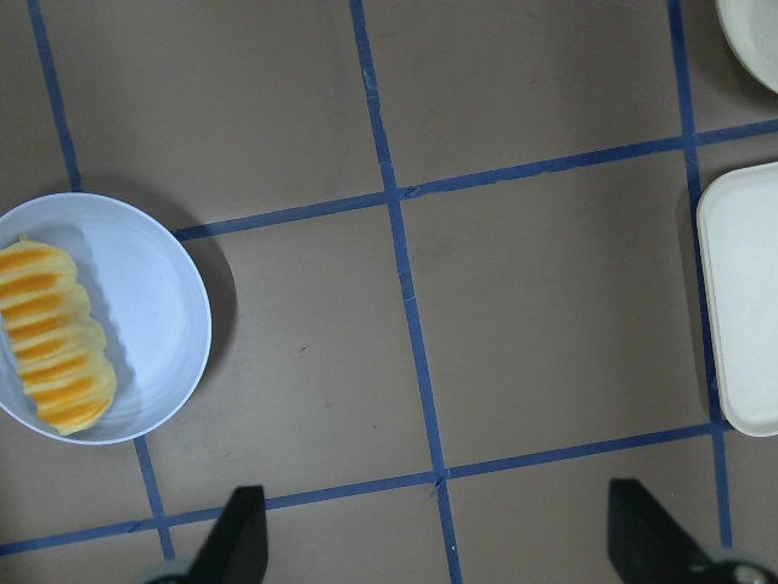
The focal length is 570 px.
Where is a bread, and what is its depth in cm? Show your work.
Position in the image: (50, 335)
Opposite edges: (26, 239), (83, 430)
Span in pixels = sqrt((83 - 26)^2 + (430 - 239)^2) = 199 px
Physical span: about 15.3 cm
Distance = focal length * physical span / span in pixels = 570 * 15.3 / 199 = 43.8 cm
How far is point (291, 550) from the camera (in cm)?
49.4
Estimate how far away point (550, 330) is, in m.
0.466
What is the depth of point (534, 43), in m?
0.434
